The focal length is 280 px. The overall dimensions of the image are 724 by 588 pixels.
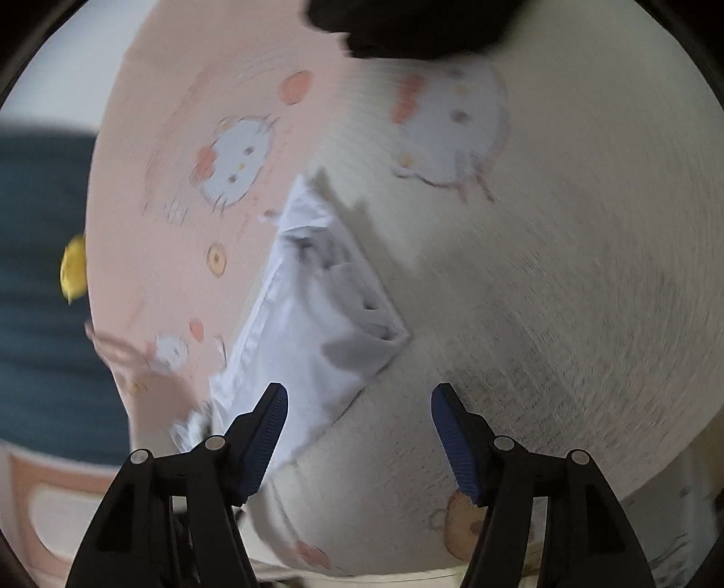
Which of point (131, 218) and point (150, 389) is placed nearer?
point (131, 218)

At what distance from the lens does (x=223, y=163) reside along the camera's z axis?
1.269ft

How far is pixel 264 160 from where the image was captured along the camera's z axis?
1.203 ft

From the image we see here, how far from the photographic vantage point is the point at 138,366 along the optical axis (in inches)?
24.34

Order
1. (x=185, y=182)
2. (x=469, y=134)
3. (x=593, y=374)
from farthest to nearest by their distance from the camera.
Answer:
(x=185, y=182)
(x=469, y=134)
(x=593, y=374)

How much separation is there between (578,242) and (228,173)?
1.607 ft

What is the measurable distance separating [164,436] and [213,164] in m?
0.664

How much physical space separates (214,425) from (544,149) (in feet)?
1.999

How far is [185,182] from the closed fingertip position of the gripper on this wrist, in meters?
0.504

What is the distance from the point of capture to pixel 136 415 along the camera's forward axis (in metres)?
0.524

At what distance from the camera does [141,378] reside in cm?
60.2

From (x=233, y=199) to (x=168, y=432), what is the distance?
613mm

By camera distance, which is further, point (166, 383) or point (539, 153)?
point (166, 383)

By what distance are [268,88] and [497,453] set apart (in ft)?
1.721

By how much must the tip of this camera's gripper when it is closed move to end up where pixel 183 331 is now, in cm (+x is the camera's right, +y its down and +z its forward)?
(-45.7, 2.2, 47.7)

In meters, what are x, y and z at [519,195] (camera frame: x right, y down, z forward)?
(0.054, -0.039, 0.077)

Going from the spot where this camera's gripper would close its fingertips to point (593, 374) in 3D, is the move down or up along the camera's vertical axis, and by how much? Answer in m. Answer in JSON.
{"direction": "up", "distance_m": 0.018}

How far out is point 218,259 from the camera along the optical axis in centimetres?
47.2

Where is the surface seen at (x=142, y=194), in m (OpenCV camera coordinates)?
(-0.442, -0.233, 0.394)

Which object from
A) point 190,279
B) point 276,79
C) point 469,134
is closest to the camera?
point 469,134

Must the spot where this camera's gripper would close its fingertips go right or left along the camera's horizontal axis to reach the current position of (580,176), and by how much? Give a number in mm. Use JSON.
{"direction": "right", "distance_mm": 68}

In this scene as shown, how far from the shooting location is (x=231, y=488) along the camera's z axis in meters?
0.055

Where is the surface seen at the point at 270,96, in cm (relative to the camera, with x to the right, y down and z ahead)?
(-14.8, -35.2, 33.8)

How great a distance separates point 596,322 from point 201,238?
1.857ft

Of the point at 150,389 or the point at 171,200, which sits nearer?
the point at 171,200

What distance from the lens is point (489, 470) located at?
0.063 m

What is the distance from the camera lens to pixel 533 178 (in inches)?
2.82
